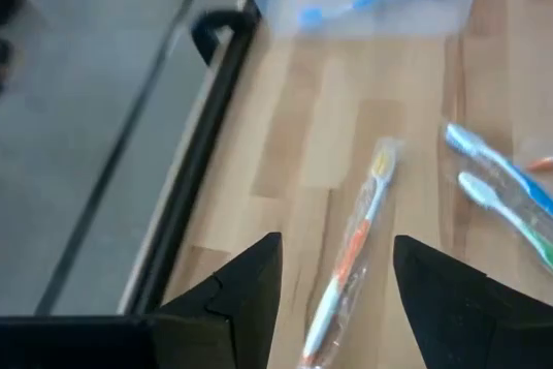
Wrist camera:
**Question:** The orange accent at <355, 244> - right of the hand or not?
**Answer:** yes

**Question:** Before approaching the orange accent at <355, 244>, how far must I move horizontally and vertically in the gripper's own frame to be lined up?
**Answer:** right 27 mm / down 78 mm

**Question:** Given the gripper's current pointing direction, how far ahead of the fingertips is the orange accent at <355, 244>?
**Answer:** 141 mm

